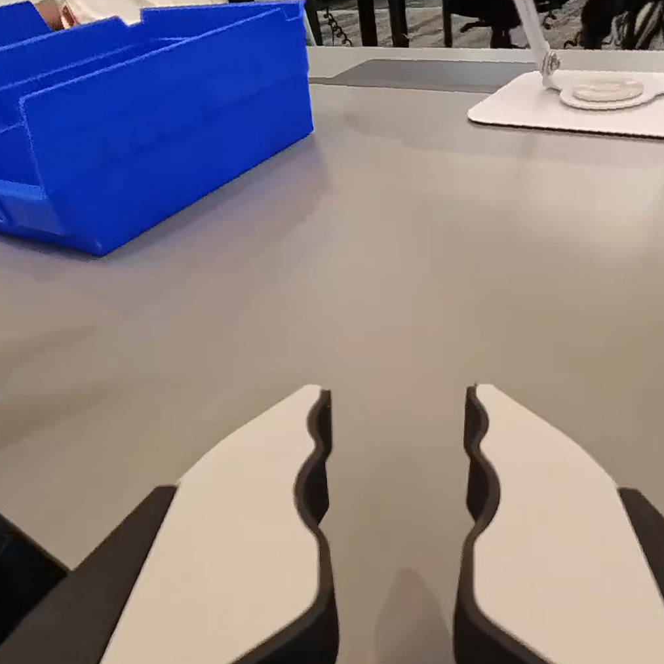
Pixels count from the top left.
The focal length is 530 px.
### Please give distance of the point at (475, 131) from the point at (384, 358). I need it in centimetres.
about 33.1 centimetres

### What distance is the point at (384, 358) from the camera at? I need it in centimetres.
about 26.6 centimetres

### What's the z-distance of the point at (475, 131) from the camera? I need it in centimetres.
about 51.4 centimetres

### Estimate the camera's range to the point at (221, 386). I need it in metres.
about 0.272 metres

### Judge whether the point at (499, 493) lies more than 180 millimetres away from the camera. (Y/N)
N

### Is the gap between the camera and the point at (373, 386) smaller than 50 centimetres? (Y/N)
Y

